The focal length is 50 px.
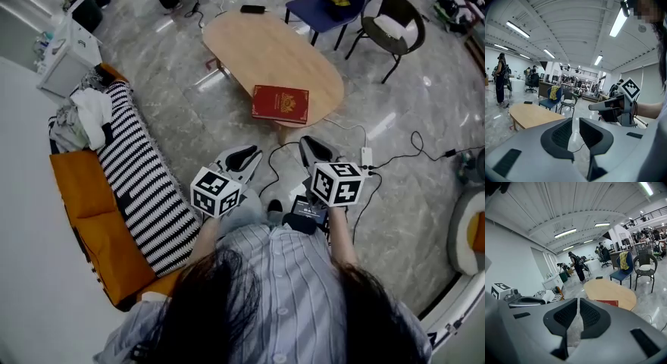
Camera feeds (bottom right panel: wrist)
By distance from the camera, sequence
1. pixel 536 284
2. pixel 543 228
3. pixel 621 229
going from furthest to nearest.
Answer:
pixel 621 229, pixel 543 228, pixel 536 284

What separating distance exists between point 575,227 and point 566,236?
911 millimetres

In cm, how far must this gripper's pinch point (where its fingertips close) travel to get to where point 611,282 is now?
92.6

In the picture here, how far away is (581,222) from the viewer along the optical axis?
2.227 meters

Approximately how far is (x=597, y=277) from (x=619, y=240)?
176.69 inches

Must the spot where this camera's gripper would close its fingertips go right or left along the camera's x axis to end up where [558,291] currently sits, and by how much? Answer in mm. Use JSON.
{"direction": "left", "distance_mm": 500}

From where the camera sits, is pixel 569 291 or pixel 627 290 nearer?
pixel 627 290

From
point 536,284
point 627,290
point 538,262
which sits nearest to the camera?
point 627,290

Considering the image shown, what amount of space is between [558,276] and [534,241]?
217.4 centimetres

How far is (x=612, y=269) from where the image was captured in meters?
2.268

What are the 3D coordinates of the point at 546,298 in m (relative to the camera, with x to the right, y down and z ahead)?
(-0.705, 0.599, 1.121)

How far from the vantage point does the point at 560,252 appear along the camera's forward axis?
4933 millimetres

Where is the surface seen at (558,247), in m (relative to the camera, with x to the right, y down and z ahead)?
(-1.749, -2.432, 4.757)

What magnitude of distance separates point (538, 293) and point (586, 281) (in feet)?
6.198

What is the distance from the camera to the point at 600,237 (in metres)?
4.650

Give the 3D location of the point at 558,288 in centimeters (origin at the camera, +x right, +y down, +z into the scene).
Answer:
(-52.8, 46.3, 150.7)

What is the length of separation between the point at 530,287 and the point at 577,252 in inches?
181.54

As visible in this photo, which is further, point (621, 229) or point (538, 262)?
point (621, 229)

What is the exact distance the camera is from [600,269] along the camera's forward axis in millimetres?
2971

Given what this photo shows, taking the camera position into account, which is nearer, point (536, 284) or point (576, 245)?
point (536, 284)

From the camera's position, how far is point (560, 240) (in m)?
3.352

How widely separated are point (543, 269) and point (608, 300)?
3078mm

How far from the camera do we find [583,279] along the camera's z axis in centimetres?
241.4

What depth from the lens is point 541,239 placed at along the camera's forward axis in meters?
2.424

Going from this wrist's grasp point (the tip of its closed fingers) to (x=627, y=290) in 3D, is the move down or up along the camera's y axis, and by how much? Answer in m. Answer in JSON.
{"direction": "down", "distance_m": 0.178}

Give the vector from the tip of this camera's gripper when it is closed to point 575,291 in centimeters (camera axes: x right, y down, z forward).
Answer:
(-2.4, 64.7, 183.5)

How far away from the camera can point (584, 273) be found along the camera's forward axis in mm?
3388
